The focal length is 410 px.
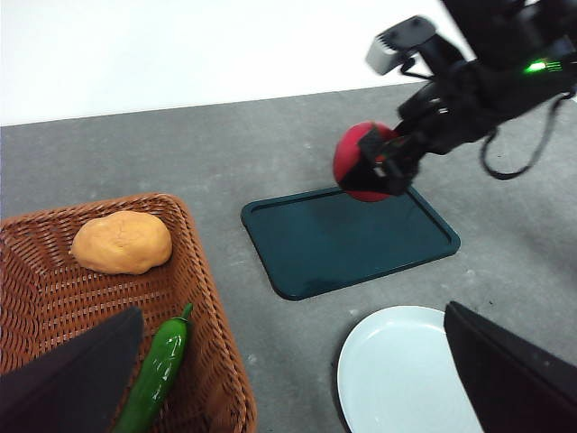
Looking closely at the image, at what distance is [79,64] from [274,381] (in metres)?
0.547

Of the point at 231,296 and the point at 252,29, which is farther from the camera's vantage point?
the point at 252,29

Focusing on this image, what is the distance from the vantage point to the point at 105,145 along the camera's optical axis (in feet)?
2.048

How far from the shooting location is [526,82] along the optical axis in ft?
1.001

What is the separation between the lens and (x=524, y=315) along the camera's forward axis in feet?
1.582

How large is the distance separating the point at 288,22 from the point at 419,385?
0.614 meters

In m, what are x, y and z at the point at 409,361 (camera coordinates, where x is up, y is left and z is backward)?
(-0.146, -0.116, -0.416)

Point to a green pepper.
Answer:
(159, 372)

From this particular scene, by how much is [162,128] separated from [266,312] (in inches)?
15.42

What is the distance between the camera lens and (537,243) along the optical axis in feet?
1.905

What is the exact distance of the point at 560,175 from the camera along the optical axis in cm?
72.0

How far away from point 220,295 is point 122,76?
42.5cm

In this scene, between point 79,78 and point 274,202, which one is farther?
point 79,78

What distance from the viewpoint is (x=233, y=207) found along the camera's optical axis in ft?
1.836

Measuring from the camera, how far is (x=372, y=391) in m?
0.388

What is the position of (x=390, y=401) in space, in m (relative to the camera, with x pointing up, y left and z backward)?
(-0.173, -0.089, -0.384)

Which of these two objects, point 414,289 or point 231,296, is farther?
point 414,289

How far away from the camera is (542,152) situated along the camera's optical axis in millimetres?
770
